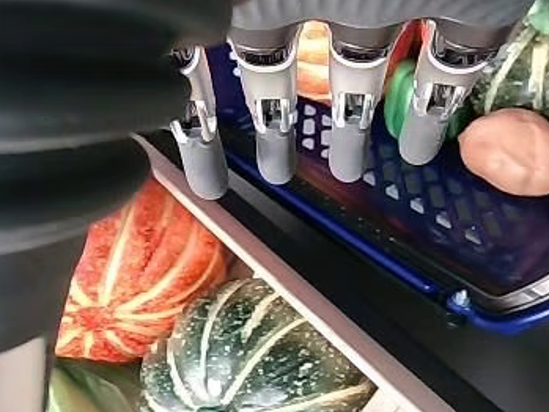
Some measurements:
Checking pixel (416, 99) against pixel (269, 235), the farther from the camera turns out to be pixel (269, 235).
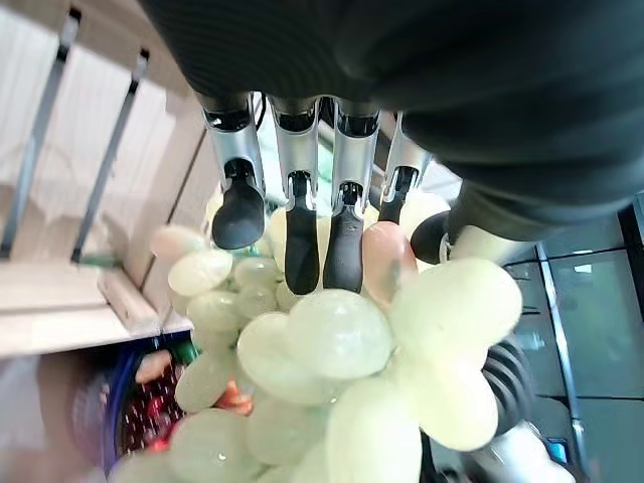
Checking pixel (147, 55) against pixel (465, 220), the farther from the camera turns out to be pixel (147, 55).
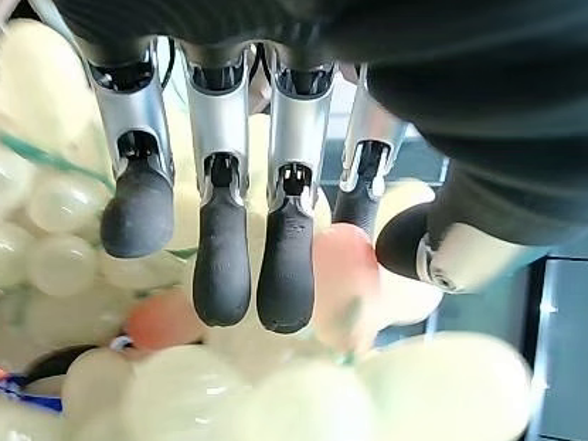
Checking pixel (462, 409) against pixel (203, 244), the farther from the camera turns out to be pixel (203, 244).
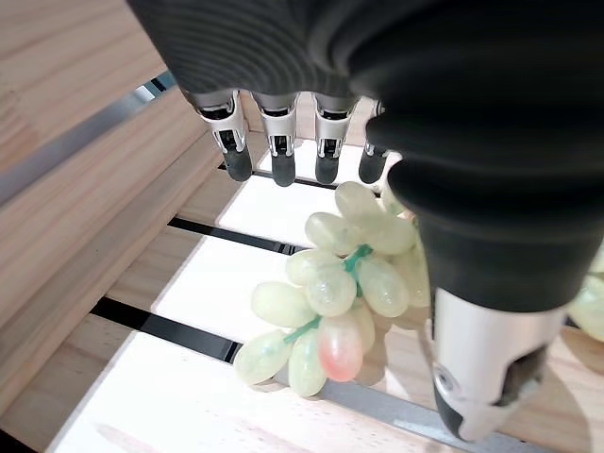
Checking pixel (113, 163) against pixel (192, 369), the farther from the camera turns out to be pixel (113, 163).
